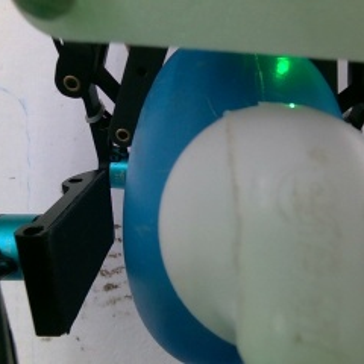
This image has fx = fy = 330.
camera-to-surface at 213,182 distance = 60 millimeters
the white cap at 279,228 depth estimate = 52 millimeters
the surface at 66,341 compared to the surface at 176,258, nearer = the surface at 176,258
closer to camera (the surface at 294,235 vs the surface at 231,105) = the surface at 294,235
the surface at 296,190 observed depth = 53 millimeters
